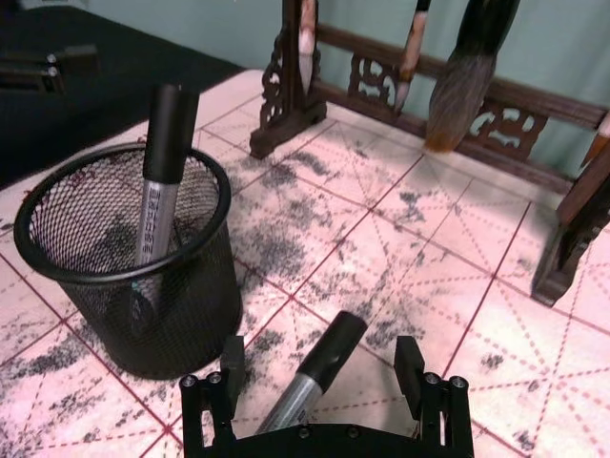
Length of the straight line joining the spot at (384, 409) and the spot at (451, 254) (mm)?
Measured point to point, the spot at (384, 409) and the spot at (451, 254) are 124 millimeters apart.
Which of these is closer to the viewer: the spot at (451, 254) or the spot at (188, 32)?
Between the spot at (451, 254) and the spot at (188, 32), the one more in the foreground is the spot at (451, 254).
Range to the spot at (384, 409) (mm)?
The distance from the camera to the spot at (384, 409) comes out to 197 millimeters.
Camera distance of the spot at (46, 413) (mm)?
The z-distance from the camera to the spot at (46, 413) is 190 millimeters.
